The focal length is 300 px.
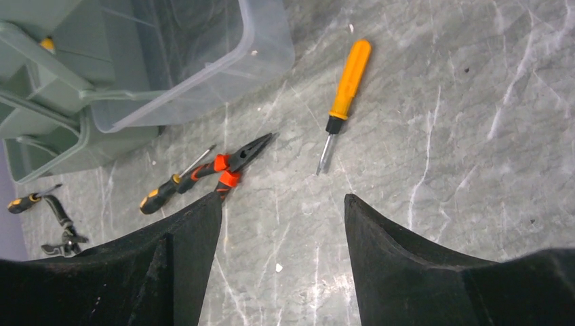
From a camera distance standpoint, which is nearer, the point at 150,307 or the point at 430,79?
the point at 150,307

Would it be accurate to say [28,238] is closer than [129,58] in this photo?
No

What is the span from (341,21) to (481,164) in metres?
0.180

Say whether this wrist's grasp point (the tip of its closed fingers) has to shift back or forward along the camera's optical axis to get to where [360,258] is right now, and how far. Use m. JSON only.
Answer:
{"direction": "back", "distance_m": 0.039}

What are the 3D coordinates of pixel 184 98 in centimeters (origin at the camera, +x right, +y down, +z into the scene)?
(-10.1, -5.9, 27.2)

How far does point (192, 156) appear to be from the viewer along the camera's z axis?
0.394 m

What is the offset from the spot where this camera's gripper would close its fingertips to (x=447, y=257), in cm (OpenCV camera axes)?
(4.3, 0.4, -7.9)

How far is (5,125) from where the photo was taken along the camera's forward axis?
28.4 cm

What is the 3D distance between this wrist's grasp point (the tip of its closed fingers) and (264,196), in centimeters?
19.4

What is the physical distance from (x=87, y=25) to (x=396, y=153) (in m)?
0.291

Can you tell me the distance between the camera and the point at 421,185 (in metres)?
0.258

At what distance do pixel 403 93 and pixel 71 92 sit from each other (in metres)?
0.291

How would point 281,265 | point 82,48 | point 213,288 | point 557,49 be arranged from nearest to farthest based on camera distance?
point 557,49 → point 82,48 → point 281,265 → point 213,288

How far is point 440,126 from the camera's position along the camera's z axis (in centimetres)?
24.8

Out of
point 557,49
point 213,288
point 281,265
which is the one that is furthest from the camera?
point 213,288

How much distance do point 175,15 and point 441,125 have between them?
361mm

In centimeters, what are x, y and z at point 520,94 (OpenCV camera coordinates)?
(17.3, -5.1, 22.1)

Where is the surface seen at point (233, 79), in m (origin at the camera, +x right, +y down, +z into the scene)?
(-0.054, -0.075, 0.268)

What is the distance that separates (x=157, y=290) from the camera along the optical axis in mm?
80

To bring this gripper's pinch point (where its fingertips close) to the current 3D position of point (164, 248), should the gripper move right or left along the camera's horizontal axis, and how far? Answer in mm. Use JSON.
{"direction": "left", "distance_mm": 31}

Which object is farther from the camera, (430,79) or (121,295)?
(430,79)

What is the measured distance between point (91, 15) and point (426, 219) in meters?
0.344

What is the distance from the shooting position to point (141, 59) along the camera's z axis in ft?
1.376

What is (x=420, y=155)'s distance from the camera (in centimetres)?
25.7

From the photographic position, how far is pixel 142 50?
42.2 centimetres

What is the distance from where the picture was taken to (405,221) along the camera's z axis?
266 millimetres

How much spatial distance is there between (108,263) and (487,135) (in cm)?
26.2
